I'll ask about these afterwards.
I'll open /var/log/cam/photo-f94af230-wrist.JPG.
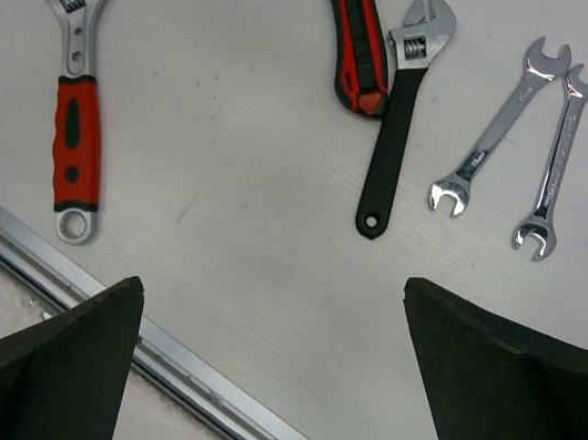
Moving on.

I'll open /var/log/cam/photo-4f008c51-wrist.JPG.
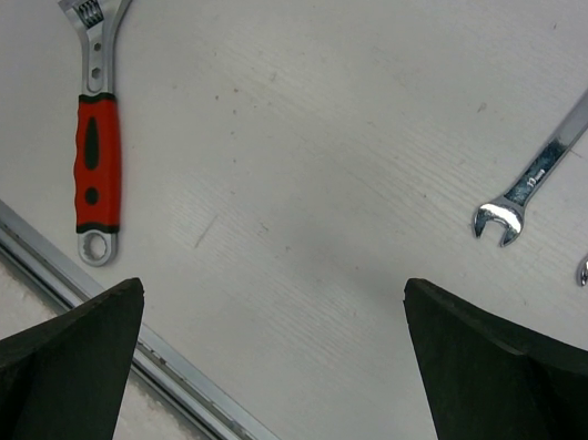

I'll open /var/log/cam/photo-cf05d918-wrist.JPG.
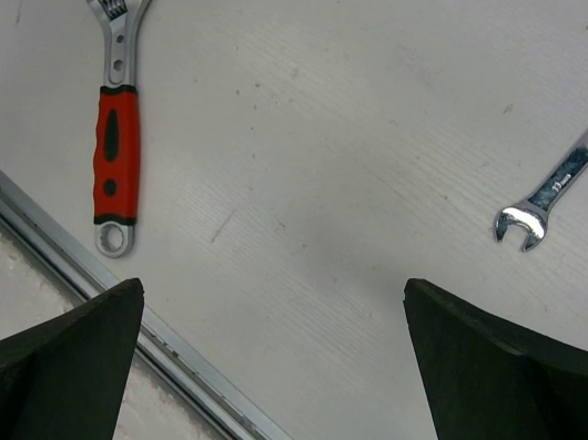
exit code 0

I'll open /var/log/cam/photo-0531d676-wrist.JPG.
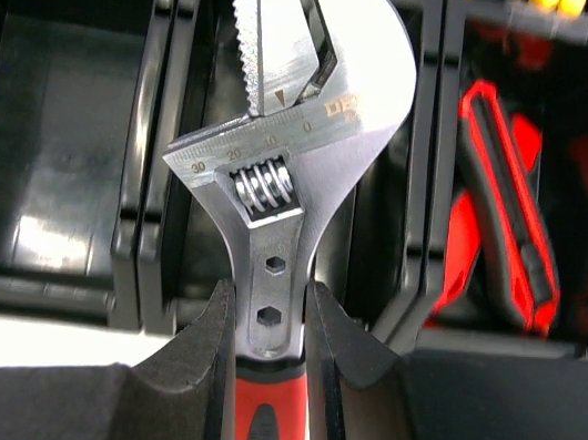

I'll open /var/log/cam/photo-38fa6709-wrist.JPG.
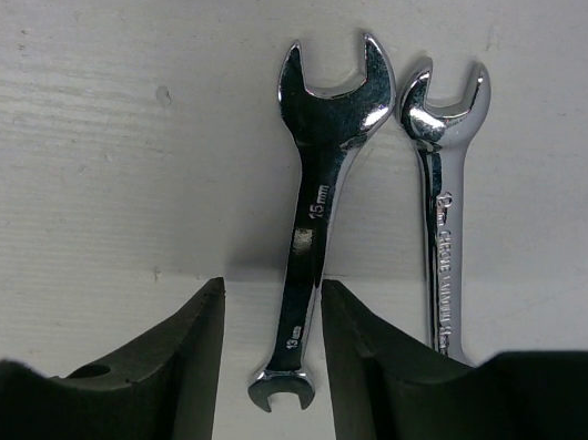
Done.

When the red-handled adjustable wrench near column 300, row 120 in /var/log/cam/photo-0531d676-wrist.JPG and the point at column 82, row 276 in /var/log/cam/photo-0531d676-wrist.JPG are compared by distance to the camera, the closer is the red-handled adjustable wrench near column 300, row 120 in /var/log/cam/photo-0531d676-wrist.JPG.
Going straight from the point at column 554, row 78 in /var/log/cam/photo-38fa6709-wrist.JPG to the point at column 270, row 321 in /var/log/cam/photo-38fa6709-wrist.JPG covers 0.12 m.
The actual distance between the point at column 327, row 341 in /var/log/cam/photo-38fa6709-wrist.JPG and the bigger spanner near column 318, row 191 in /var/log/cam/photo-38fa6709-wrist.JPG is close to 0.05 m.
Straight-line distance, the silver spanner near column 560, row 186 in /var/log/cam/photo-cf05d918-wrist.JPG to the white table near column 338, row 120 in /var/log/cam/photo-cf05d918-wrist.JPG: 0.14 m.
